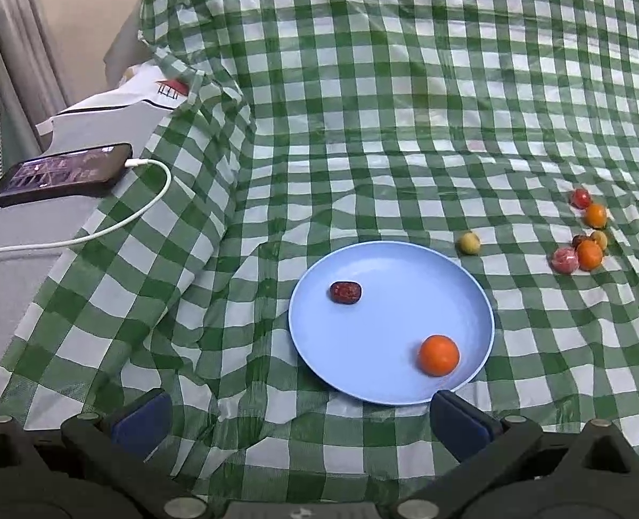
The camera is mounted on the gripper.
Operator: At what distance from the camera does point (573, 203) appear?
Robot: In camera coordinates, point (573, 203) has a depth of 50.9 centimetres.
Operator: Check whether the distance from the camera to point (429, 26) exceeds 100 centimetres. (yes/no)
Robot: no
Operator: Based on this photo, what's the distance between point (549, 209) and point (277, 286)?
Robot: The straight-line distance between point (549, 209) and point (277, 286) is 40.6 centimetres.
